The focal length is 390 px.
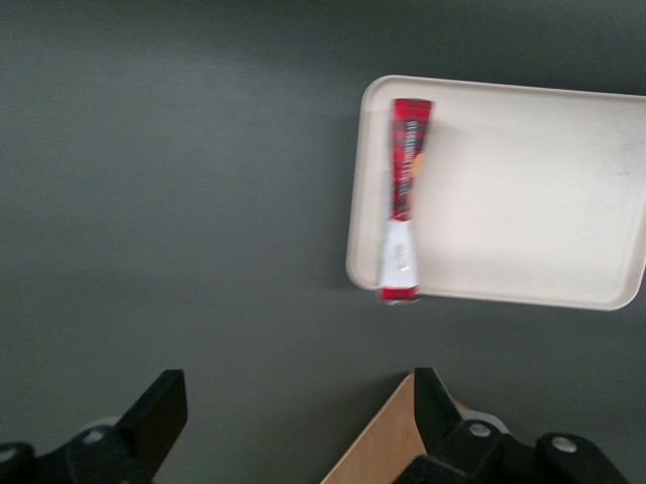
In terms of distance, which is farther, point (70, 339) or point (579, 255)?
point (70, 339)

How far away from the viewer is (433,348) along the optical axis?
53.5 cm

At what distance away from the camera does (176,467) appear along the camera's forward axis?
590 millimetres

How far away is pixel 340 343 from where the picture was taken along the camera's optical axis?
539 mm

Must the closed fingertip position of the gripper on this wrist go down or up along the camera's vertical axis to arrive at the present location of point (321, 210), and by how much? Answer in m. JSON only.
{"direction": "up", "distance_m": 0.100}

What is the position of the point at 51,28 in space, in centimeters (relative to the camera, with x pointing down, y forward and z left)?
(-26.4, 47.0, 33.0)

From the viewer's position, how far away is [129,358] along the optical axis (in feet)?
1.823

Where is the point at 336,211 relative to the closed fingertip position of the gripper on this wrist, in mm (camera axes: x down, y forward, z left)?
(-99, 339, -26)

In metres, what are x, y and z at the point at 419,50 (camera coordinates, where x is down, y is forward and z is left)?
(-0.232, 0.460, -0.110)

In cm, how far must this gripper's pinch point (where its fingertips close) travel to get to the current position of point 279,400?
43.4

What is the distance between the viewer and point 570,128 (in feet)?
1.541

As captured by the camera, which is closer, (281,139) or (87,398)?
(281,139)

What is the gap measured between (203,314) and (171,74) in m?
0.311

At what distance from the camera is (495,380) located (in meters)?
0.541

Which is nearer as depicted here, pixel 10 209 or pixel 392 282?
pixel 392 282

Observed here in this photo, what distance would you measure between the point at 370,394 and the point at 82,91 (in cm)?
54.9

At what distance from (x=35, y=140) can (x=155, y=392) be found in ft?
1.705

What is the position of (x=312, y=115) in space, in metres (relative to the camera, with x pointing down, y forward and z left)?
(-0.162, 0.479, 0.016)

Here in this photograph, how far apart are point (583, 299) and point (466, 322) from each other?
155 millimetres

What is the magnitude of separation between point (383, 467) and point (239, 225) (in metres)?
0.344

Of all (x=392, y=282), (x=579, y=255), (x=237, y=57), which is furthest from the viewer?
(x=579, y=255)

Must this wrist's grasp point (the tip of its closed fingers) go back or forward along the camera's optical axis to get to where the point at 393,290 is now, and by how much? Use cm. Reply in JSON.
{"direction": "forward", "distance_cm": 27.0}

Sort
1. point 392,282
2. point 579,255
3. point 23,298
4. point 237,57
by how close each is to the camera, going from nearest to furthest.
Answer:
1. point 392,282
2. point 237,57
3. point 579,255
4. point 23,298

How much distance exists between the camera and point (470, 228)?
1.635 ft

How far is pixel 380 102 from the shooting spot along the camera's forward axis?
47.0 centimetres

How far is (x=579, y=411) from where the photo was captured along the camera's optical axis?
1.792 ft

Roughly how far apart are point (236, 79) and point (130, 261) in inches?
10.92
